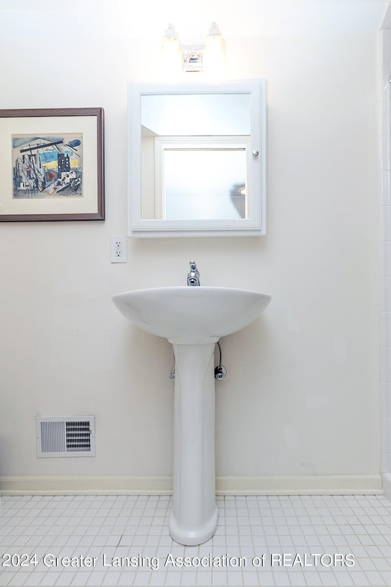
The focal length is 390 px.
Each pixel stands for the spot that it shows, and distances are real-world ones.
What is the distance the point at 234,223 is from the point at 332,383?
29.7 inches

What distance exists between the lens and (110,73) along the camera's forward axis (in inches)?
61.4

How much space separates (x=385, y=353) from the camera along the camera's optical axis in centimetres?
152

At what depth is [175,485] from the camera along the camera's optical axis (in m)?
1.31

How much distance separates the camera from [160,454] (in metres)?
1.56

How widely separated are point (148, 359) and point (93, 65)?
47.8 inches

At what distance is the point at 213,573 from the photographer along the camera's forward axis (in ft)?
3.63

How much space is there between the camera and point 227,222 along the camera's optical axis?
1.50 metres

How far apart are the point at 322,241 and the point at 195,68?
0.85 metres

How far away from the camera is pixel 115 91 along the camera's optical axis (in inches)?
61.4

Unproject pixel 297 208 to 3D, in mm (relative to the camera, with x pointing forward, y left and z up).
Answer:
(1557, -411, 342)

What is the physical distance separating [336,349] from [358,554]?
0.69 m

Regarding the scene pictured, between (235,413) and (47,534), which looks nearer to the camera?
(47,534)

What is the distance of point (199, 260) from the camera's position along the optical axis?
1560 mm

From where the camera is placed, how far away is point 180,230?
151 cm

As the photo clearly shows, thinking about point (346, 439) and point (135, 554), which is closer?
point (135, 554)

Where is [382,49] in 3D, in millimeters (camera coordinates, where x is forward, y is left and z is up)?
(1513, -735, 957)

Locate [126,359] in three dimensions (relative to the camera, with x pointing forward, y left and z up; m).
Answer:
(1.58, 0.28, -0.27)

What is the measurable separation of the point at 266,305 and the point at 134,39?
1.19 metres

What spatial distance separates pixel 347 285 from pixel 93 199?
3.55 feet
